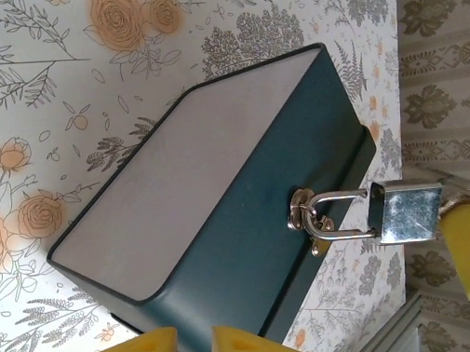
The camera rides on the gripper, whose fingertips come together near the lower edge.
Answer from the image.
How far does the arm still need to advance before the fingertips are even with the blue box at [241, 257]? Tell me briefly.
Around 61 mm forward.

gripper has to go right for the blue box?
yep

